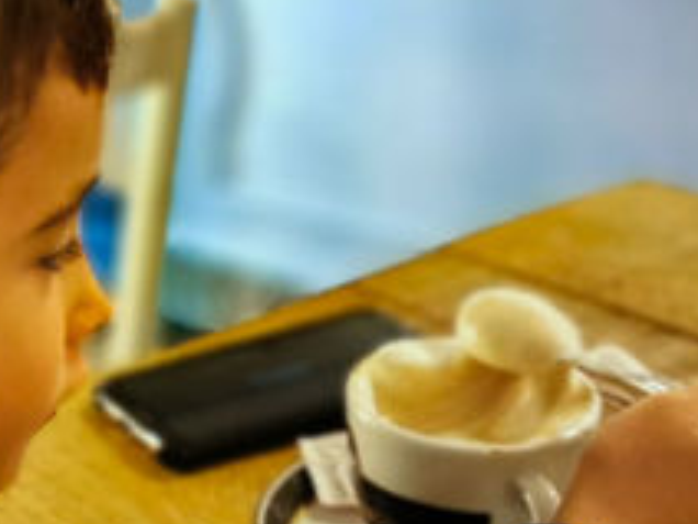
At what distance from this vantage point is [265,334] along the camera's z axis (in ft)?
2.97

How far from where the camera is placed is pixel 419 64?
2471 millimetres

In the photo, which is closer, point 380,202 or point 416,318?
point 416,318

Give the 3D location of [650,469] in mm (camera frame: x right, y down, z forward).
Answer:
(121, 84, 612)

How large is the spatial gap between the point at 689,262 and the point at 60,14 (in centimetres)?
63

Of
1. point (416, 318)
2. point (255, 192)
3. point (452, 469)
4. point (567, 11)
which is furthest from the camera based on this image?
point (255, 192)

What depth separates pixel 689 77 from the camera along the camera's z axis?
2244mm

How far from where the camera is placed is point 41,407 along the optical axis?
0.61 meters

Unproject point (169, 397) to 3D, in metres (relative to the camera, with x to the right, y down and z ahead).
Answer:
(-0.10, 0.07, 0.80)

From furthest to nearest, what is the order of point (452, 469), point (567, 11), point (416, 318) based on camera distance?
1. point (567, 11)
2. point (416, 318)
3. point (452, 469)

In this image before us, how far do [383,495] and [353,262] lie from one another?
1970mm

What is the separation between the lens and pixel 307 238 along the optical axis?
2.67m

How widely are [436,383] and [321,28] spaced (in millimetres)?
1887

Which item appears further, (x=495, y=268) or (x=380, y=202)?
(x=380, y=202)

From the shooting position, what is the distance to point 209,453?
0.76 m

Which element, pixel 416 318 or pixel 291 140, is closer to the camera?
pixel 416 318

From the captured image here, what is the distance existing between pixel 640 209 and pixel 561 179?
1239 mm

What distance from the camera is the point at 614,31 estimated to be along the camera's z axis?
7.48 ft

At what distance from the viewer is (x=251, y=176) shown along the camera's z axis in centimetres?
272

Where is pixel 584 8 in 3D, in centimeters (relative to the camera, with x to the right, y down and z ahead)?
(35, -39, 229)

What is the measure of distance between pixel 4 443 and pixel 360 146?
1995mm

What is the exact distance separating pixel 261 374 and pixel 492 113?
1645 mm

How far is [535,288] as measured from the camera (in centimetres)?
101
